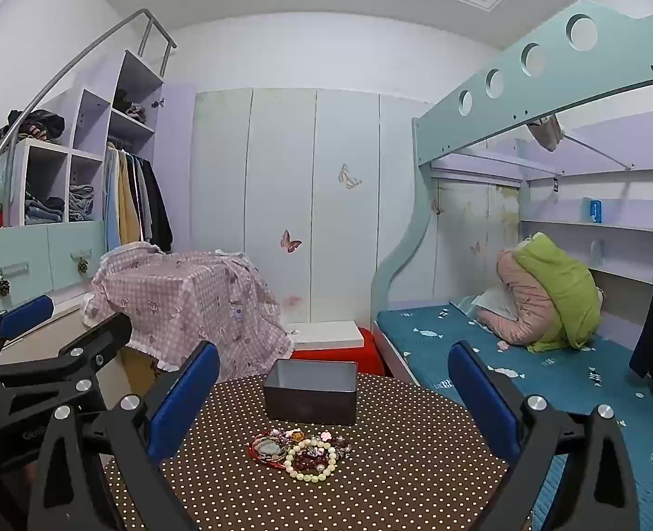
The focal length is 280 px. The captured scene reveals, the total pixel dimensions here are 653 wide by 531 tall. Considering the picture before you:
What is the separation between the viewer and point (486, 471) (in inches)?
9.91

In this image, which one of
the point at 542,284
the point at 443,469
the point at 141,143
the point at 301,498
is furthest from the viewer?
the point at 141,143

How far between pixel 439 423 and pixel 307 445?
0.691 ft

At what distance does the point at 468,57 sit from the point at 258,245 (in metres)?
2.12

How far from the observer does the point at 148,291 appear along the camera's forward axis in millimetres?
891

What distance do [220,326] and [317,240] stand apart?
79.3 cm

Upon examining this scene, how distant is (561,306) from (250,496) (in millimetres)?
1365

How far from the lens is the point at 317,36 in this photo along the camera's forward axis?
146.5cm

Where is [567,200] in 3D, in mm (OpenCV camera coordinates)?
(1522, -406, 1278)

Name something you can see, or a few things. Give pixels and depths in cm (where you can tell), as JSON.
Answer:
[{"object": "blue mattress", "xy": [540, 377], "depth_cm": 83.5}, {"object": "cream bead bracelet", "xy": [311, 461]}, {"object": "open grey metal box", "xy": [311, 390], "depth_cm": 38.8}]

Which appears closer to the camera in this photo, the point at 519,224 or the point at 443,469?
the point at 443,469

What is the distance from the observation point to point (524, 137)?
160.9 cm

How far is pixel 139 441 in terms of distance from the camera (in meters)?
0.05

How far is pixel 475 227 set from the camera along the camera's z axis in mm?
1724

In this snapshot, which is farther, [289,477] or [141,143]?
[141,143]

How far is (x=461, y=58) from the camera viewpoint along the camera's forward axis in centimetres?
156.4

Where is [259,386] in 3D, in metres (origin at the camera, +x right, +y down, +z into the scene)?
(-0.129, 0.233, 0.502)

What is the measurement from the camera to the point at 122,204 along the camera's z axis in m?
1.03
